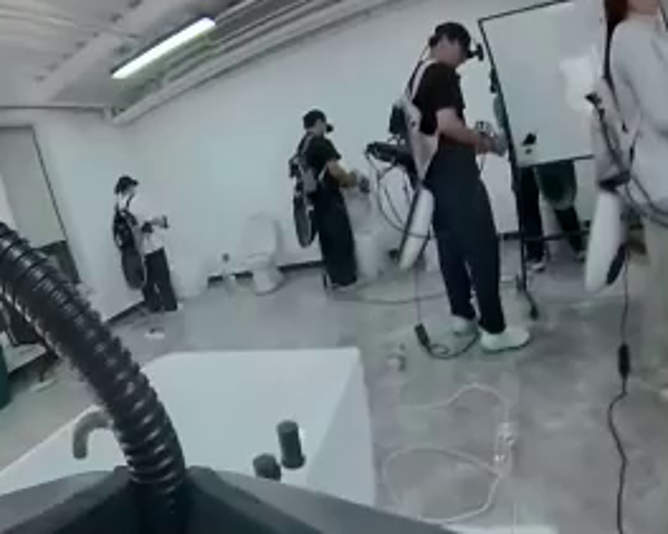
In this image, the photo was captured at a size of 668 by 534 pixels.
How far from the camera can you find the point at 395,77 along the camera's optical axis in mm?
3826

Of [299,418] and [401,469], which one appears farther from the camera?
[401,469]

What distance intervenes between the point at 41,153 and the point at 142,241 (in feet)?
5.367

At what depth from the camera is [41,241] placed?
3.266m

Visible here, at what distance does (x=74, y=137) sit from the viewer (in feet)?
12.126

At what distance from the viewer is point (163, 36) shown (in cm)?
285.9

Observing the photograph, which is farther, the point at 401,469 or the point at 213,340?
the point at 213,340

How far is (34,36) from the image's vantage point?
2226 millimetres

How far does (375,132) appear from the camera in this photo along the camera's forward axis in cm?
402.8

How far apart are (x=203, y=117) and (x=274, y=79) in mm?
977

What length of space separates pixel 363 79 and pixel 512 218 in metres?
1.960

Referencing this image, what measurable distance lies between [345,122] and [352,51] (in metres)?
0.722

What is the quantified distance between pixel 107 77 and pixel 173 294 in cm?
269.2

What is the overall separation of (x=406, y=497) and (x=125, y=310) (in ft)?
13.148

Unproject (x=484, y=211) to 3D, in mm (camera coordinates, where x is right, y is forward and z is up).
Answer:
(748, 2008, 270)

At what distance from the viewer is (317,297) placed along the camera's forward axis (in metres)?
3.583

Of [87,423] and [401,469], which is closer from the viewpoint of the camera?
[87,423]

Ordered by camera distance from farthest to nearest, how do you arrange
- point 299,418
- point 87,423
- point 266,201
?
point 266,201
point 299,418
point 87,423

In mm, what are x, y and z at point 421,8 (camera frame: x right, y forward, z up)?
(1000, 3566, 2423)

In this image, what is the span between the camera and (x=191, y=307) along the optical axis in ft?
13.079

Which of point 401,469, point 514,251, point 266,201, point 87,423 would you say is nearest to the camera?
point 87,423

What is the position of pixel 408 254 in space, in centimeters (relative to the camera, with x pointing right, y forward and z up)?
(37.2, 204.0, 6.3)

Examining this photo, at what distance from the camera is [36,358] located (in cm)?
285.8
